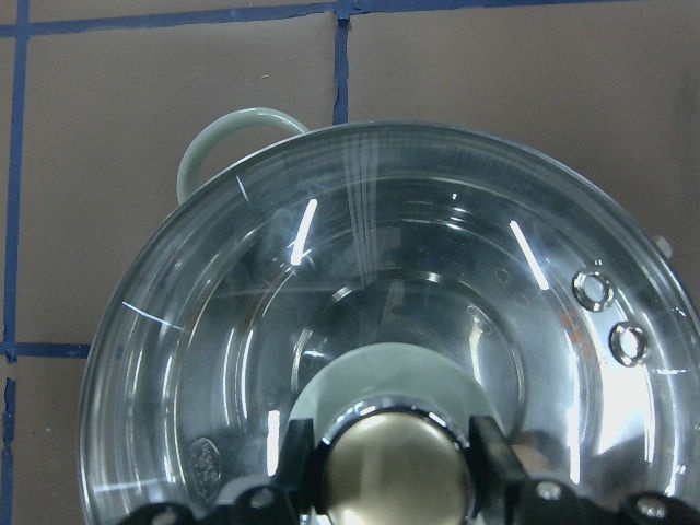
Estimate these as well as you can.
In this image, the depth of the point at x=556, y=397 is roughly 260 mm.
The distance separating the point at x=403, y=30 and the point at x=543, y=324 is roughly 218 mm.
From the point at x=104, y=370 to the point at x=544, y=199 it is 188 mm.
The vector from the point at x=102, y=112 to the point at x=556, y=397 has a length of 355 mm.
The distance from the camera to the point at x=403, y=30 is 345 mm.
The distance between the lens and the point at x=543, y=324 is 255 mm.
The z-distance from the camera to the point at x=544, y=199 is 202 mm.
